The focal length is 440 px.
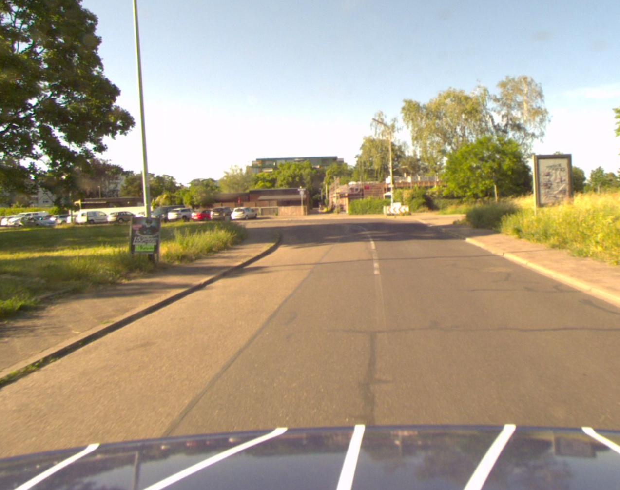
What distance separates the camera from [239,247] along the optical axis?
58.8ft

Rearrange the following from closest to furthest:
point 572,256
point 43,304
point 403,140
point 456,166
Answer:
1. point 43,304
2. point 572,256
3. point 456,166
4. point 403,140

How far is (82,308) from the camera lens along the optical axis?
812 centimetres

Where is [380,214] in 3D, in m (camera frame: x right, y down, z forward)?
(7.12, -2.99, 42.29)

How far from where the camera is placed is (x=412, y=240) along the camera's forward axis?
17.2 metres

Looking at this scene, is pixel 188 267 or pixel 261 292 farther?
pixel 188 267

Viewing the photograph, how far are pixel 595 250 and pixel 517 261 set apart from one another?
1857 mm

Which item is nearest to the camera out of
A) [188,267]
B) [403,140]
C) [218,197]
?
[188,267]

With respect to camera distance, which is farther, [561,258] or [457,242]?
[457,242]

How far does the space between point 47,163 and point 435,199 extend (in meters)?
33.8

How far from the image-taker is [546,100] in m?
40.6

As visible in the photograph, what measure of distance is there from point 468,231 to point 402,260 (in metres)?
9.20

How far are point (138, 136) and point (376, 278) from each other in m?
6.62

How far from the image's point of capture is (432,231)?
21.9m

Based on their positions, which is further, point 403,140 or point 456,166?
point 403,140

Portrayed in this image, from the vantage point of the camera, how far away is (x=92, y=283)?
959 cm

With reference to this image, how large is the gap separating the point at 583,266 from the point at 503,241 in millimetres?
6030

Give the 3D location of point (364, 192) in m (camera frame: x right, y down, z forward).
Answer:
(6.95, -6.38, 52.97)

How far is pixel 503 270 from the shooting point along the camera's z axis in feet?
31.7

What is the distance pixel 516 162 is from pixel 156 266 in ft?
106

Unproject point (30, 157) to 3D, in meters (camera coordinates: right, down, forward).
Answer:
(-11.42, -3.71, 19.66)

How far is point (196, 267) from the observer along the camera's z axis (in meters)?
12.5

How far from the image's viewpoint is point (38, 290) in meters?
9.74
